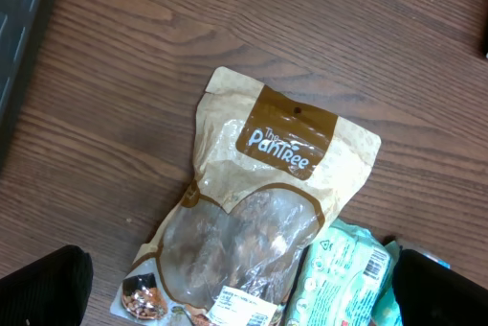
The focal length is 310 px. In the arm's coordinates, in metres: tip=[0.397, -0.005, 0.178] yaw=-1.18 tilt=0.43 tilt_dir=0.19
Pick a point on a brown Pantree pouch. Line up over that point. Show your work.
Brown Pantree pouch: pixel (285, 157)
Spot straight below the gripper: (219, 190)
Offset right in the picture: about 0.054 m
Offset up in the picture: about 0.025 m
Picture right, in the arm's axes = (cos(yaw), sin(yaw)) = (cos(-1.18), sin(-1.18)) = (0.381, -0.925)
Picture up, in the arm's axes = (-sin(yaw), cos(yaw)) = (0.925, 0.381)
Move = offset right * picture right + offset up * picture up = 0.054 * (0.381, -0.925) + 0.025 * (0.925, 0.381) = (0.044, -0.040) m
Goal = tip + move = (0.397, -0.005) + (0.044, -0.040) = (0.441, -0.045) m
Distance to move = sqrt(0.044^2 + (-0.040)^2) = 0.059 m
Lined up before the move (within 0.02 m)? 0.059 >= 0.02, so no
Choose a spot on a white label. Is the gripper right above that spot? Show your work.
White label: pixel (240, 310)
Spot straight below the gripper: (219, 190)
Offset right in the picture: about 0.019 m
Offset up in the picture: about -0.096 m
Picture right, in the arm's axes = (cos(yaw), sin(yaw)) = (cos(-1.18), sin(-1.18)) = (0.381, -0.925)
Picture up, in the arm's axes = (-sin(yaw), cos(yaw)) = (0.925, 0.381)
Move = offset right * picture right + offset up * picture up = 0.019 * (0.381, -0.925) + (-0.096) * (0.925, 0.381) = (-0.082, -0.054) m
Goal = tip + move = (0.397, -0.005) + (-0.082, -0.054) = (0.315, -0.059) m
Distance to move = sqrt((-0.082)^2 + (-0.054)^2) = 0.098 m
Lined up (within 0.02 m)? 0.098 >= 0.02, so no
